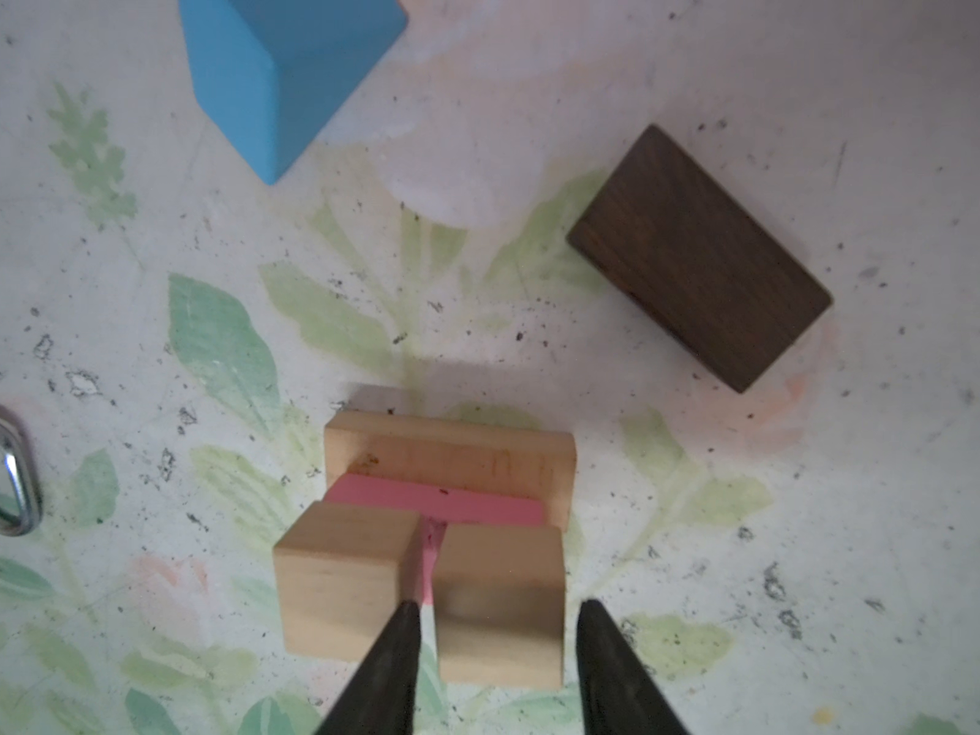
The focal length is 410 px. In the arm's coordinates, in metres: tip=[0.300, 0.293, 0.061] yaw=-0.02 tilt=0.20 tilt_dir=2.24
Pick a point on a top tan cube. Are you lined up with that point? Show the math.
Top tan cube: pixel (495, 566)
Going straight down, the gripper lands at: (493, 626)
Offset right in the image ≈ 0.000 m
Offset up in the image ≈ 0.013 m
Image right, in the arm's axes = (cos(yaw), sin(yaw)) = (cos(-0.02), sin(-0.02)) = (1.000, -0.020)
Image up, in the arm's axes = (-sin(yaw), cos(yaw)) = (0.020, 1.000)
Move = offset right × image right + offset up × image up = 0.000 × (1.000, -0.020) + 0.013 × (0.020, 1.000) = (0.000, 0.013) m
Target = tip + move = (0.300, 0.293) + (0.000, 0.013) = (0.300, 0.306) m
Length of the move = √(0.000² + 0.013²) = 0.013 m
Lined up (within 0.02 m)? 0.013 < 0.02, so yes
